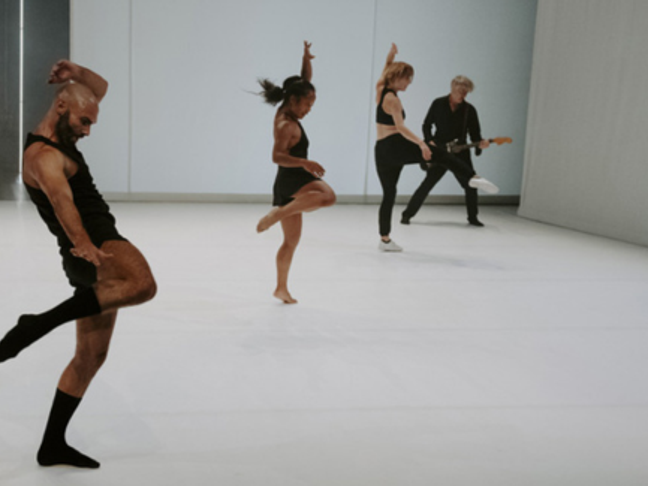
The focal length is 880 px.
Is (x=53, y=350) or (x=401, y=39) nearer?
(x=53, y=350)

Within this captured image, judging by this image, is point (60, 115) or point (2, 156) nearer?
point (60, 115)

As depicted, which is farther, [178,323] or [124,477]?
[178,323]

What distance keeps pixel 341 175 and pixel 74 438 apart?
28.3 ft

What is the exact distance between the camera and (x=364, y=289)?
6030 millimetres

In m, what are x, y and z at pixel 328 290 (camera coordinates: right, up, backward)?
(0.03, -0.32, -5.94)

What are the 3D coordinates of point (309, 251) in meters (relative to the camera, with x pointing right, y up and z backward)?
(-0.13, -0.08, -7.54)

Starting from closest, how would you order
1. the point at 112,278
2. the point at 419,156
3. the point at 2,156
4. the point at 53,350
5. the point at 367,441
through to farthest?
the point at 112,278
the point at 367,441
the point at 53,350
the point at 419,156
the point at 2,156

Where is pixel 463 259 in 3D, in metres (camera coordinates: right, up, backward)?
(1.16, -0.14, -7.45)

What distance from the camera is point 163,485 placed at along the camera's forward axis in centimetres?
280

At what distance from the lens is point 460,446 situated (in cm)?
328

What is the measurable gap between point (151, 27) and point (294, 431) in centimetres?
821

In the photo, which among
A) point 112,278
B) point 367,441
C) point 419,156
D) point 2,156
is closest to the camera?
point 112,278

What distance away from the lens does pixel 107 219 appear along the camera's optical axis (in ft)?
9.27

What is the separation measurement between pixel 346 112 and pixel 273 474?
8777 mm

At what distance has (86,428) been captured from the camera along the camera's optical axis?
326cm

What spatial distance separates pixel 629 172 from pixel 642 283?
254cm

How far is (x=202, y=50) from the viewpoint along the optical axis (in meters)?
10.8

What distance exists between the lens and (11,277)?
5.91 m

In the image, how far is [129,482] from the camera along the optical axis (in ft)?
9.22

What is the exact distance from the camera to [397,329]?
16.3 ft

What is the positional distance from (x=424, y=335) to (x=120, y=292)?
255 cm

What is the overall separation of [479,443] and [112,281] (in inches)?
60.0
